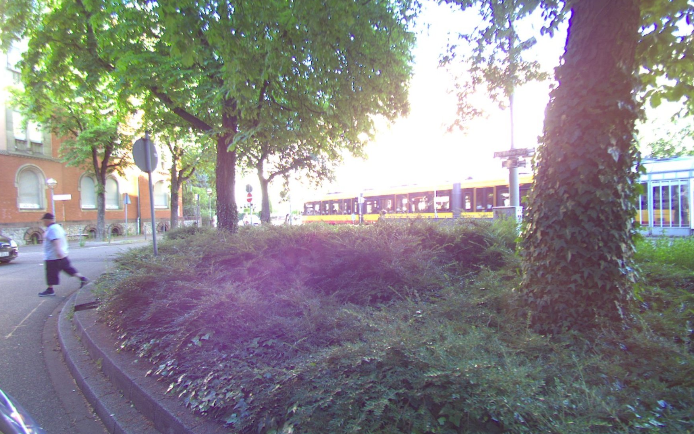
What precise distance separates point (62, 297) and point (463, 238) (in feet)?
25.0

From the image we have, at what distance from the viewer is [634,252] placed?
10.1 feet

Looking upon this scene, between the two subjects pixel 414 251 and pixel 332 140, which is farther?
pixel 332 140

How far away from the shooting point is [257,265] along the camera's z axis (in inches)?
194

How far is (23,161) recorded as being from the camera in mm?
22599

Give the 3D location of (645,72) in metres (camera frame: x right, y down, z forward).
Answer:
(2.30, -1.08, 3.16)

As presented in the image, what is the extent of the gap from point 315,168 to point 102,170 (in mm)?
13933

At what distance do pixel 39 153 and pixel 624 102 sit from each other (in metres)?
30.0

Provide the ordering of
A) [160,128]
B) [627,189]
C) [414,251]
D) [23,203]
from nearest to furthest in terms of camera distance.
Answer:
[627,189] < [414,251] < [160,128] < [23,203]

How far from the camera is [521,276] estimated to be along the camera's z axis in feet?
14.9

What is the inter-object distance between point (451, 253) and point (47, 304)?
712 cm

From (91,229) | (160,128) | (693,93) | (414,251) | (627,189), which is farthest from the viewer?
(91,229)

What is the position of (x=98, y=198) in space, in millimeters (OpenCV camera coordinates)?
(-18314, -1337, 28338)

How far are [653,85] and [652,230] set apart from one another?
1.07m

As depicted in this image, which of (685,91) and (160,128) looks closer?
(685,91)

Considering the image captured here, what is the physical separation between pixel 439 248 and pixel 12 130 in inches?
1048

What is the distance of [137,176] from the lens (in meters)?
31.6

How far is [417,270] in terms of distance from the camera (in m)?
5.08

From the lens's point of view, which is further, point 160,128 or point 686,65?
point 160,128

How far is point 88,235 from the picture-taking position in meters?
27.2

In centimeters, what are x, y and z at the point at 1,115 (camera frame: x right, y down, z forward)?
(-1944, -552, 2133)

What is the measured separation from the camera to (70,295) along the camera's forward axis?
773 cm

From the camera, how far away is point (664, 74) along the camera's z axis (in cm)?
336
